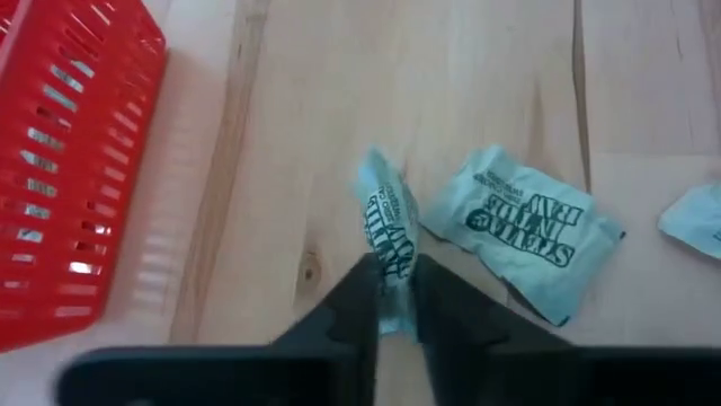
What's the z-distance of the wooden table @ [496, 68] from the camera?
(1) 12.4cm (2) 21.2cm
(1) 12.4cm
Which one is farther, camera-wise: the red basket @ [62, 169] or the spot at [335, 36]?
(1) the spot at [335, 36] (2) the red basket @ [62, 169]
(1) the spot at [335, 36]
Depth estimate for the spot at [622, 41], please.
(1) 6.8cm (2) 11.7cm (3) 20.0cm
(2) 11.7cm
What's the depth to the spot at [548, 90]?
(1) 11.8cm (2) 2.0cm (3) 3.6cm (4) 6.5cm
(1) 11.8cm
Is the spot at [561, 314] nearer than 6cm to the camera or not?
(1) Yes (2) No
(2) No
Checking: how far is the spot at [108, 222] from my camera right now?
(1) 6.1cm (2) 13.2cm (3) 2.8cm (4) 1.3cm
(2) 13.2cm
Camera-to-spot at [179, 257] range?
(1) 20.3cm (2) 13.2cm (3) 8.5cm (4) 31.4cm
(2) 13.2cm
